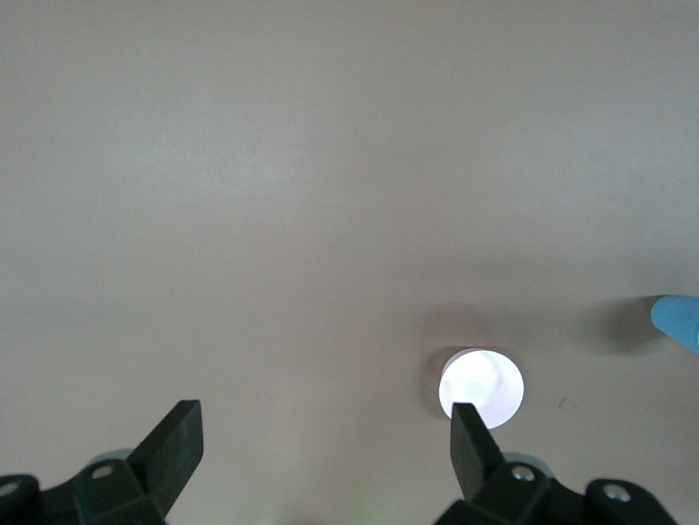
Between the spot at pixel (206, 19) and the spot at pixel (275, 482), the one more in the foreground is the spot at pixel (206, 19).
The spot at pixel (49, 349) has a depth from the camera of 65.1 centimetres.
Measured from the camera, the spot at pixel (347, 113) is 58.5 centimetres away.
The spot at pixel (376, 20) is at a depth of 56.6 centimetres.
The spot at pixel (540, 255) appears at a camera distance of 60.9 centimetres.
